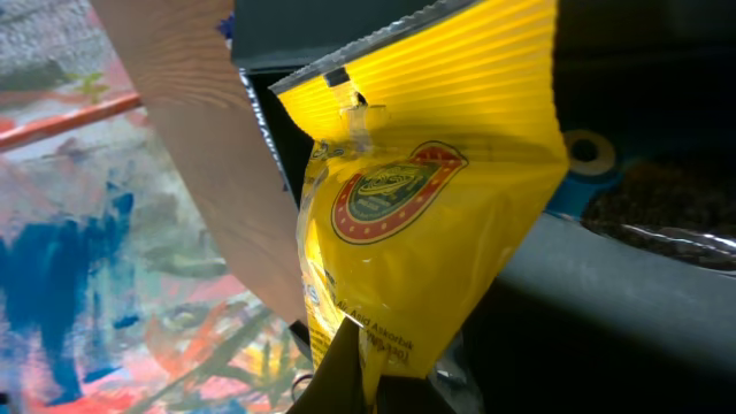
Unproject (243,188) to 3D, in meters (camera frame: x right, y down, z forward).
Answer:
(-0.159, -0.023, 0.490)

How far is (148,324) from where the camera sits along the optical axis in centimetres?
108.6

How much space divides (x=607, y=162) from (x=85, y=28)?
1.076m

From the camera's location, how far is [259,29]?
130 millimetres

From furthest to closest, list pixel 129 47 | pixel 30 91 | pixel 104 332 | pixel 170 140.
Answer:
pixel 104 332
pixel 30 91
pixel 170 140
pixel 129 47

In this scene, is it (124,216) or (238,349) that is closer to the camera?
(124,216)

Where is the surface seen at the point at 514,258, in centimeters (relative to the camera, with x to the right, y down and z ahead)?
(7.8, 2.8, 19.4)

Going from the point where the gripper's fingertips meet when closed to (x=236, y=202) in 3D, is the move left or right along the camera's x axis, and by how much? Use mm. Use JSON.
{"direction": "left", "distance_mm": 191}

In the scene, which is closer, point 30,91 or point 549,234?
point 549,234

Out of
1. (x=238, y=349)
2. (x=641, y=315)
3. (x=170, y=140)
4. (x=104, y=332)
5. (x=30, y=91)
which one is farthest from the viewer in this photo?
(x=238, y=349)

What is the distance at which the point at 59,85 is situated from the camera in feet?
2.732

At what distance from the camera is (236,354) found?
1.299 meters

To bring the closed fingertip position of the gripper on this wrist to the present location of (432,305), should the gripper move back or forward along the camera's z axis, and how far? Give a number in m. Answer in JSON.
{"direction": "back", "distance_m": 0.024}

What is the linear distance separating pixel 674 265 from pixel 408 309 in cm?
12.5

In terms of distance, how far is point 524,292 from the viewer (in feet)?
0.656

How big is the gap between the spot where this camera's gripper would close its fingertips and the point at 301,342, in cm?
55.8

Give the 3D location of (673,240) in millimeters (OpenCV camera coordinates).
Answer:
(76, 9, 91)

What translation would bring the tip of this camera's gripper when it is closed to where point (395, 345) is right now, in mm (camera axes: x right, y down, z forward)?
(6, -9, -26)

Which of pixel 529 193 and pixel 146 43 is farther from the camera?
pixel 146 43

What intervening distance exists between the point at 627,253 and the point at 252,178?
38.3 centimetres

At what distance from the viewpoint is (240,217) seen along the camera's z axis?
578mm

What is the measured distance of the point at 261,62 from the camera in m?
0.131

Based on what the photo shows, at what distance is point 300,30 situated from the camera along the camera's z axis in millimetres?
115

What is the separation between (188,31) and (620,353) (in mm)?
428

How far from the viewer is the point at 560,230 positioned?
16.5 centimetres

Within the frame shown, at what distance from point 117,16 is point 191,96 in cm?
21.1

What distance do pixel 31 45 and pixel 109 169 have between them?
0.976 feet
